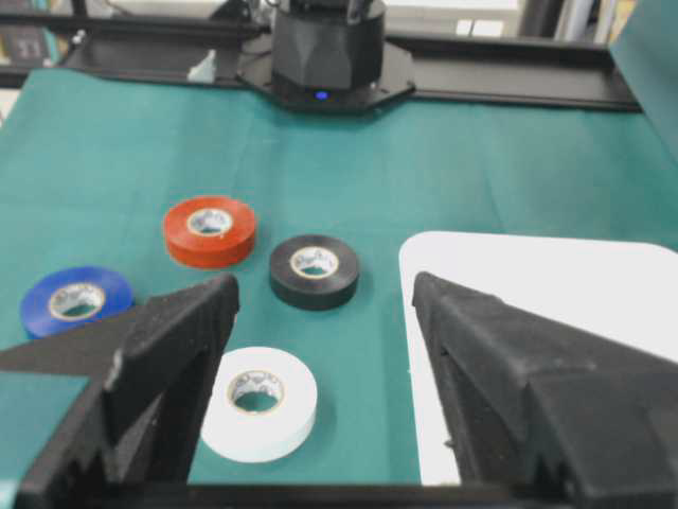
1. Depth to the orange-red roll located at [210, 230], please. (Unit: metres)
around 0.563 metres
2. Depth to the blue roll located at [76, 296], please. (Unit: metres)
around 0.491 metres
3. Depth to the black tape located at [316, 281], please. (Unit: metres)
around 0.508 metres
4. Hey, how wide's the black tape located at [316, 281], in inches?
around 2.6 inches
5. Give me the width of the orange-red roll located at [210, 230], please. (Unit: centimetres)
around 7.2 centimetres
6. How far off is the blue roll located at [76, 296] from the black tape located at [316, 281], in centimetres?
around 17.2 centimetres
